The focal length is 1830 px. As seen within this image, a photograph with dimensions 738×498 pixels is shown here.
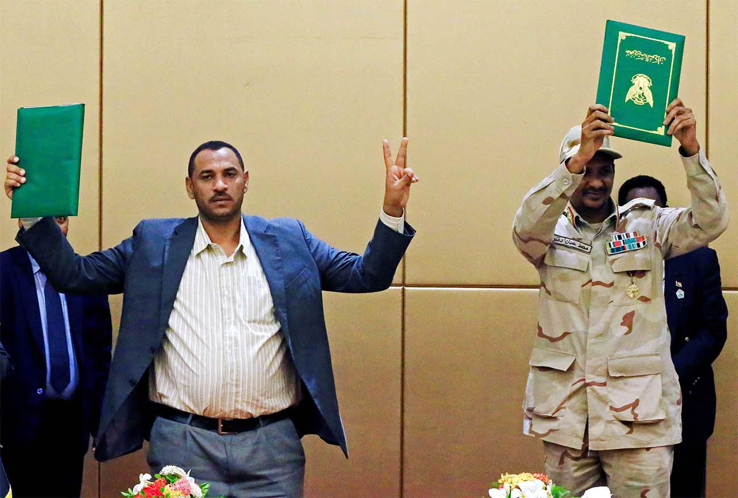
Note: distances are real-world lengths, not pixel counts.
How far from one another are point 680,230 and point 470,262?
2.70 m

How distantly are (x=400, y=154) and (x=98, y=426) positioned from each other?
196 cm

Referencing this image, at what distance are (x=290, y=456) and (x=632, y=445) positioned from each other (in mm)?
1220

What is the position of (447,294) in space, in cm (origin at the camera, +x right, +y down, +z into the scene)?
(40, 23, 920)

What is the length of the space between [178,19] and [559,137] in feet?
6.67

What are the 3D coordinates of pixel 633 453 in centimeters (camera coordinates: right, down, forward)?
(92, 71, 636)

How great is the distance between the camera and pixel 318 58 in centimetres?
927

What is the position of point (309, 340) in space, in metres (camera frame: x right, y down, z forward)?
(-0.21, 0.33, 6.55)

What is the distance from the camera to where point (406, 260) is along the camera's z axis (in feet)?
30.3

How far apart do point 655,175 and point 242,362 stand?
3403 mm

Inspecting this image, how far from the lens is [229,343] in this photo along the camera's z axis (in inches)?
252

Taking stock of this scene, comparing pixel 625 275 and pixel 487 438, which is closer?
pixel 625 275

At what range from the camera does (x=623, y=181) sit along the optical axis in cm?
912

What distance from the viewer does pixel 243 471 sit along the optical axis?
21.0ft

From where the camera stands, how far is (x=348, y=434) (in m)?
9.23

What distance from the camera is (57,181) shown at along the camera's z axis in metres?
6.25

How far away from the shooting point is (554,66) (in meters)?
9.19

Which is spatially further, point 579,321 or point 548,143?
point 548,143

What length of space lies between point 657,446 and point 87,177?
13.0ft

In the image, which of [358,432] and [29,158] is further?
[358,432]

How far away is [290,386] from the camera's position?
21.8 ft
